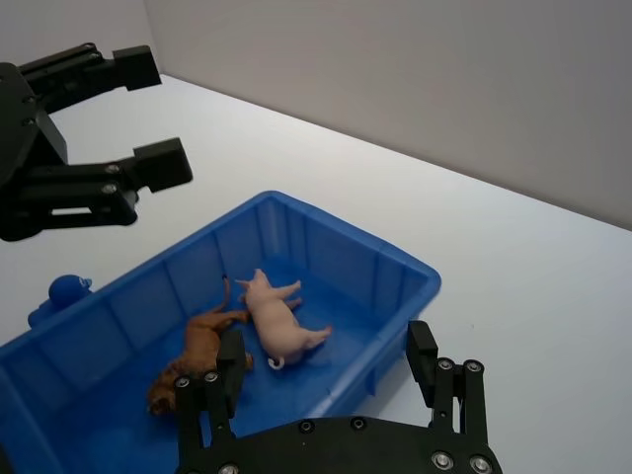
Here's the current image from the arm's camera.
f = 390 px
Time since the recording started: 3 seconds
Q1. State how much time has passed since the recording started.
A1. 3 seconds have passed since the recording started.

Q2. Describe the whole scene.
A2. A blue bin holding a pink toy pig and a brown toy animal sits on a white surface in front of a plain pale wall. A small blue object lies on the surface beside the bin. Black gripper parts reach in from the left and the bottom of the view.

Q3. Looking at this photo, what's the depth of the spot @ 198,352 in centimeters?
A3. 27.2 cm.

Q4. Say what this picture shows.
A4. The picture shows black robot grippers around a blue bin with two toy animals in it, on a white surface.

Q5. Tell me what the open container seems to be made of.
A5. It seems to be made of plastic.

